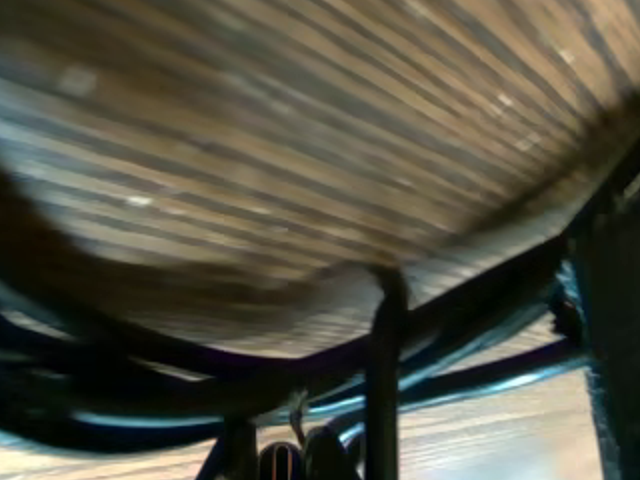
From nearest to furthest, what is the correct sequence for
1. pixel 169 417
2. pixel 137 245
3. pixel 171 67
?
pixel 171 67 < pixel 137 245 < pixel 169 417

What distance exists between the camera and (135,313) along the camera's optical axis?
95mm

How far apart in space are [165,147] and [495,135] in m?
0.046

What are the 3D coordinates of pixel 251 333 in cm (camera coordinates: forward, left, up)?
(11.5, 1.2, -1.6)

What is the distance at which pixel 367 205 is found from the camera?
0.307 feet

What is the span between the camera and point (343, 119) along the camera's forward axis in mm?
76

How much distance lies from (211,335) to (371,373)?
2.8 centimetres

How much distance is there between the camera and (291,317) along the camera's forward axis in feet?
0.379

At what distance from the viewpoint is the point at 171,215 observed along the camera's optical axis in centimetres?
7.9

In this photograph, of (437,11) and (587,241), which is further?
(587,241)

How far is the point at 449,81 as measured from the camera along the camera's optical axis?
78 mm

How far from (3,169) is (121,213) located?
0.015 meters

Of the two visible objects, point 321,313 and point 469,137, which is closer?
point 469,137

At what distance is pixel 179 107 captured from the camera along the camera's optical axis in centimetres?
6.5

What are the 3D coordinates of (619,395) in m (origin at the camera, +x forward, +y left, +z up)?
(0.086, -0.038, -0.020)

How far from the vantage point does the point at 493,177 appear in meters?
0.100

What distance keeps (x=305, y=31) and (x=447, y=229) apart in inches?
2.15

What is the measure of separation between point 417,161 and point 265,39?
0.112ft

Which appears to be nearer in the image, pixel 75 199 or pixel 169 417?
pixel 75 199

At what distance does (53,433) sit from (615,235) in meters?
0.087

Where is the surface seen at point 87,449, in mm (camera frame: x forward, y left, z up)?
(105, 38, -34)

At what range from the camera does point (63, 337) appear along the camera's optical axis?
8.8 centimetres

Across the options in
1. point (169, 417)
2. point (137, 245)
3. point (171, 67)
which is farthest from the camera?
point (169, 417)
